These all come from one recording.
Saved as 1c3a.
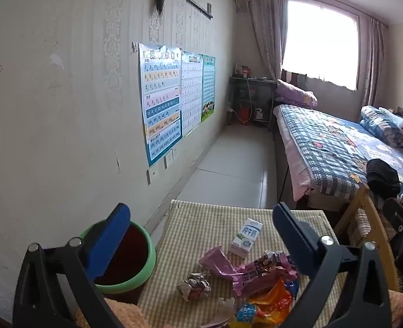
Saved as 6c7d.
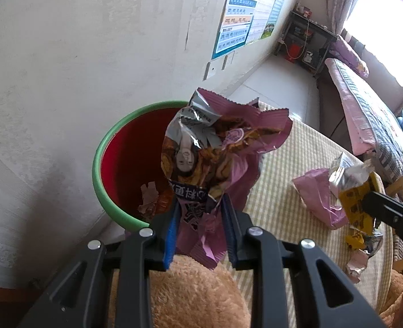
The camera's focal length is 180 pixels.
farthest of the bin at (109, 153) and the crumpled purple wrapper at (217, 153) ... the bin
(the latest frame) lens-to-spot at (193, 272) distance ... 14.3 centimeters
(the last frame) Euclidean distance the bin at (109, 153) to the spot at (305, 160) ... 38.5 centimeters
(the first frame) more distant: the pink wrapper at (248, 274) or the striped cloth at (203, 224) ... the striped cloth
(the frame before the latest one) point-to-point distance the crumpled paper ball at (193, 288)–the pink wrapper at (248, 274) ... 11.9 centimeters
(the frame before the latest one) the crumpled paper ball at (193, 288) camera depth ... 30.2 centimeters
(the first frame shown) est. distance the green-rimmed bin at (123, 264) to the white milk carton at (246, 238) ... 43.6 centimeters
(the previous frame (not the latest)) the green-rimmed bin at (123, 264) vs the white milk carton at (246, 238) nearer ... the white milk carton
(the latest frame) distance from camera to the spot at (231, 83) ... 104.9 centimeters
